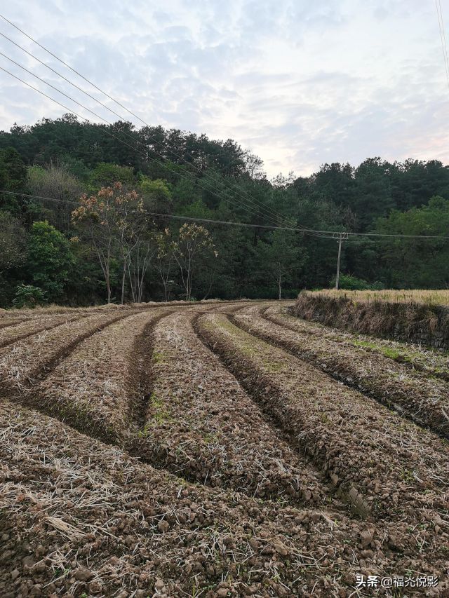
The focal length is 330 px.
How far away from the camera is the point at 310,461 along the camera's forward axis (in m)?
4.26

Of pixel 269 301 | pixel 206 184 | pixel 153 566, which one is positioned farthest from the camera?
pixel 206 184

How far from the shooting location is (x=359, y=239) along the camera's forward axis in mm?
53531

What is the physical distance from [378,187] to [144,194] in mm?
49597

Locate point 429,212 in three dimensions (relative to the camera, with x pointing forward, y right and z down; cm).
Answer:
(4772, 3006, -1274)

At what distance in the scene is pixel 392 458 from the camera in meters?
4.09

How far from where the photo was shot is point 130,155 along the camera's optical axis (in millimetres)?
56094

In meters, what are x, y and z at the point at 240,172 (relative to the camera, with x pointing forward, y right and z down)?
(66.81, 3.38, -25.90)

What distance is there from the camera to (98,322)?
1327 cm

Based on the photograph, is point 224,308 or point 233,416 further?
point 224,308

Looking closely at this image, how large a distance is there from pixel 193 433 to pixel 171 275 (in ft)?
124

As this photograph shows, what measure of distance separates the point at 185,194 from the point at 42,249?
22.6 meters

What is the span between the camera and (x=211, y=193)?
4734 cm

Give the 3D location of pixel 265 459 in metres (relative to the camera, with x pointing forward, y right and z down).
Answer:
(4.09, 0.51, 2.02)

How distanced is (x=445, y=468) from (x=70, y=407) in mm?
5295

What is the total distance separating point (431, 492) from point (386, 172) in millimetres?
87989

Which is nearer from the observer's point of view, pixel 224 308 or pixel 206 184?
pixel 224 308

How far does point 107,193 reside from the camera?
84.1 feet

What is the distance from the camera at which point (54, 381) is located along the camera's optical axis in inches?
242

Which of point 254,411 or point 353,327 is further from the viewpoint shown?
point 353,327

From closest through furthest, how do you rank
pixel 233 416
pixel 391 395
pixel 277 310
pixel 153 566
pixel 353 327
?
pixel 153 566 → pixel 233 416 → pixel 391 395 → pixel 353 327 → pixel 277 310

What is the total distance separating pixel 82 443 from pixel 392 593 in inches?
141

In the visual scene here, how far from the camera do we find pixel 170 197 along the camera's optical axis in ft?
140
